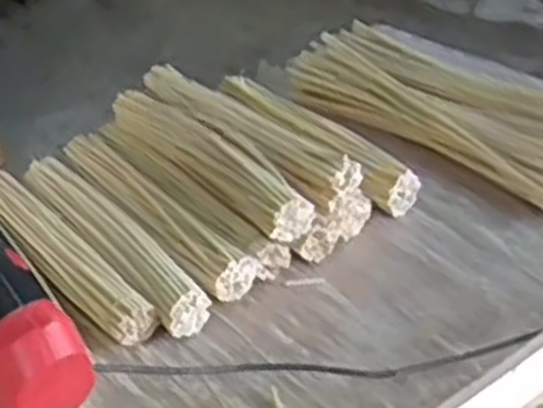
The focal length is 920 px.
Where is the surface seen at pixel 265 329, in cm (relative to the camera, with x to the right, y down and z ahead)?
(-0.7, 14.1, 105.1)

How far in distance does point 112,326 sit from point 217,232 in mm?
172

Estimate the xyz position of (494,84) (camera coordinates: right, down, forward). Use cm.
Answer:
(30.5, -16.5, 132.2)

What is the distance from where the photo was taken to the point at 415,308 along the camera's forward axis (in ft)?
3.485

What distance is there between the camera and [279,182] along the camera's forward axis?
109.3cm

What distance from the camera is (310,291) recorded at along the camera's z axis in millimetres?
1080

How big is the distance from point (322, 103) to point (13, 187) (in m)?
0.457

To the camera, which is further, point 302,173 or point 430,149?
point 430,149

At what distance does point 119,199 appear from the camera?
3.867ft

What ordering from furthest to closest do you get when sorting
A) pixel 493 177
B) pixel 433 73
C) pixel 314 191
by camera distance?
pixel 433 73 > pixel 493 177 > pixel 314 191

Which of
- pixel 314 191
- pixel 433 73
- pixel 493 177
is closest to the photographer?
pixel 314 191

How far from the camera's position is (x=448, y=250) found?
1130 mm

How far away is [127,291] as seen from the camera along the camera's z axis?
40.77 inches

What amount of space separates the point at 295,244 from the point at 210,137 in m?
0.186

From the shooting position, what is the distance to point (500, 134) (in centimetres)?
123.5

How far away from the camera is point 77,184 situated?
1.217m

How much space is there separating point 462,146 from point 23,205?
58.0cm

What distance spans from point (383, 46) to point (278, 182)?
1.301ft

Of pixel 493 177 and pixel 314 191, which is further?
pixel 493 177

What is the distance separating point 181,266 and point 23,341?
715mm

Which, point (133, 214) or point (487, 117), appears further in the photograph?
point (487, 117)

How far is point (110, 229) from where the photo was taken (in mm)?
1135

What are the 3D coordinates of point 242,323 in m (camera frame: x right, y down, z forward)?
(-0.033, 0.136, 1.055)
